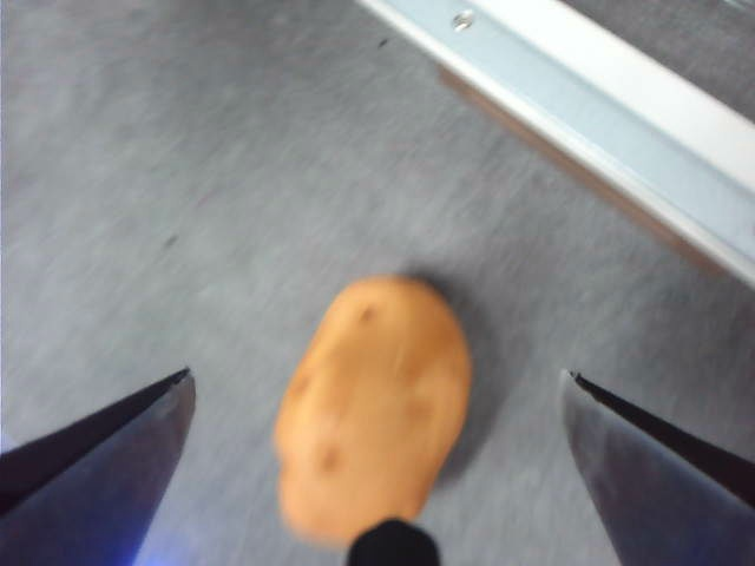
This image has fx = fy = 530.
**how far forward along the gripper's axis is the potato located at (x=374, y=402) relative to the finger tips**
1.1 in

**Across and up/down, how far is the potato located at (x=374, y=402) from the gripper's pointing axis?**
0.1 in to the left and 0.9 in down

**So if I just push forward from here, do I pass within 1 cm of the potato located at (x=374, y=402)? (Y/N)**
N

